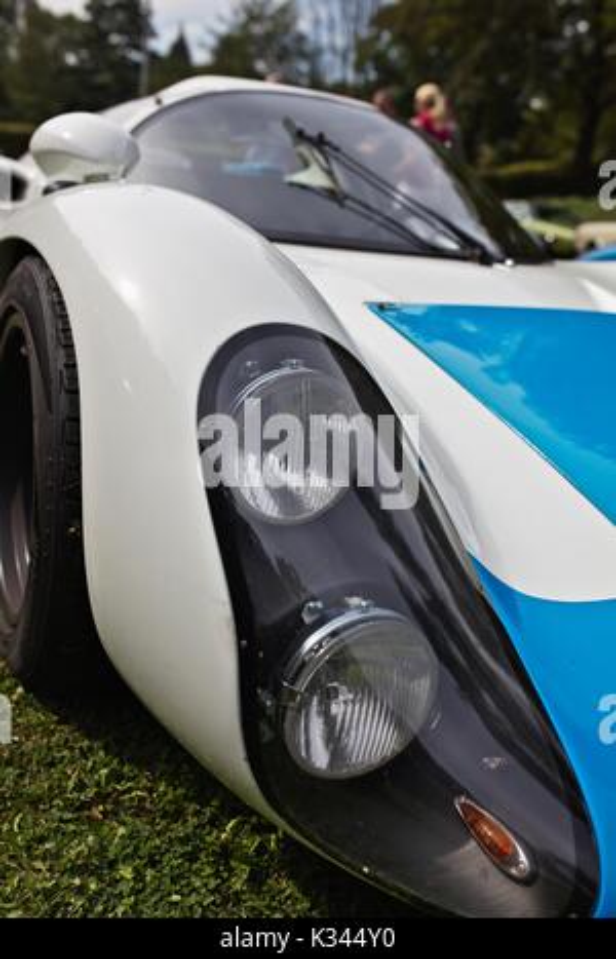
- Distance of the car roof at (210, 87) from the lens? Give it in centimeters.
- 418.0 centimeters
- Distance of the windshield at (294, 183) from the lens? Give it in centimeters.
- 376.8 centimeters
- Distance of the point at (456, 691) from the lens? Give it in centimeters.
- 231.4 centimeters
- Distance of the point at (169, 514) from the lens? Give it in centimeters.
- 240.8 centimeters
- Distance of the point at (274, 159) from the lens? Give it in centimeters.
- 387.5 centimeters
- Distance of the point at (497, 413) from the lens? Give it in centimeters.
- 277.4 centimeters
